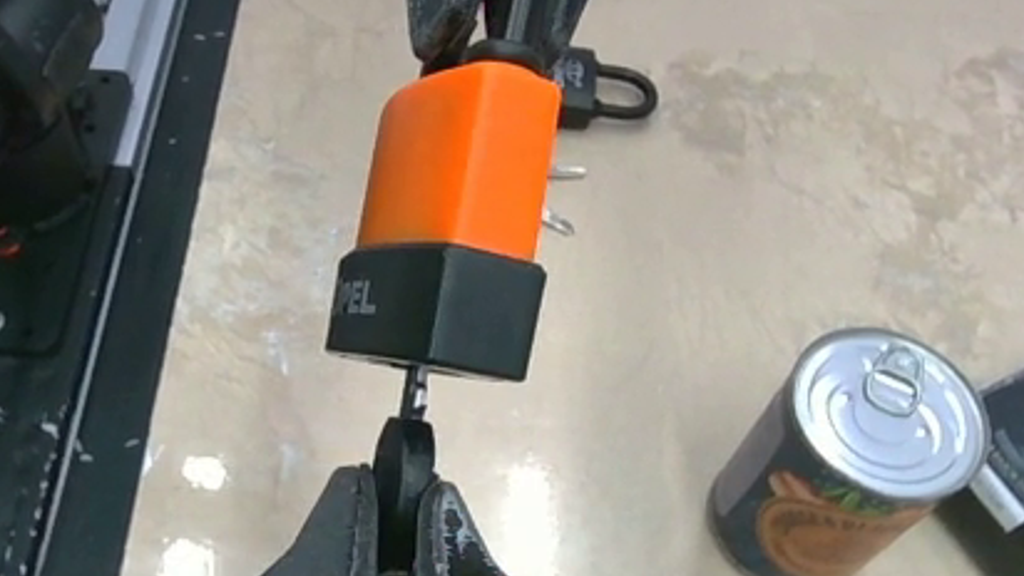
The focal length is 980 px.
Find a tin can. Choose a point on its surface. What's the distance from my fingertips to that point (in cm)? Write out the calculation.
Where the fingertips would meet: pixel (398, 500), depth: about 14.9 cm
Tin can: pixel (871, 430), depth: about 36.2 cm
Forward = object depth - fingertip depth = 36.2 - 14.9 = 21.3 cm
Right of the fingertips: about 17.4 cm
Down from the fingertips: about 0.0 cm
Straight-line distance = sqrt(forward^2 + right^2 + down^2) = sqrt(21.3^2 + 17.4^2 + 0.0^2) = 27.5 cm
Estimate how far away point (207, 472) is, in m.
0.460
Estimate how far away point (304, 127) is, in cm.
57.6
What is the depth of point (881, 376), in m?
0.376
